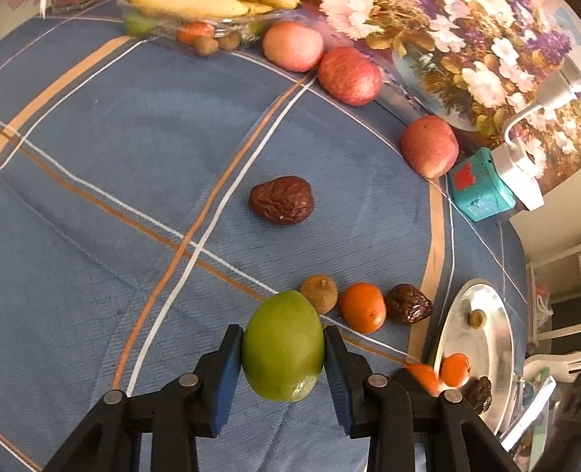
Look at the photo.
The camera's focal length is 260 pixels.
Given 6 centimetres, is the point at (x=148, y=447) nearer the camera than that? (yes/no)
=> No
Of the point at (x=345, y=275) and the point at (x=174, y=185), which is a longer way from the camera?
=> point at (x=345, y=275)
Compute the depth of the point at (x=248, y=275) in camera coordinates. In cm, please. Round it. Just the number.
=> 16
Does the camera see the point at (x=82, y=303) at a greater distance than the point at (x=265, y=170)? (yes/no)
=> No
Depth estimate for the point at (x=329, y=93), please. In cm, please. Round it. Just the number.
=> 27
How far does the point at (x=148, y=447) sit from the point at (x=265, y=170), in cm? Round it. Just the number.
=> 21
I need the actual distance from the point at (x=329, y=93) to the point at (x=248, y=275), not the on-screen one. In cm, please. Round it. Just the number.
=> 24
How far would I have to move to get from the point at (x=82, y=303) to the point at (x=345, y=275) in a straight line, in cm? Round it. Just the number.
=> 19
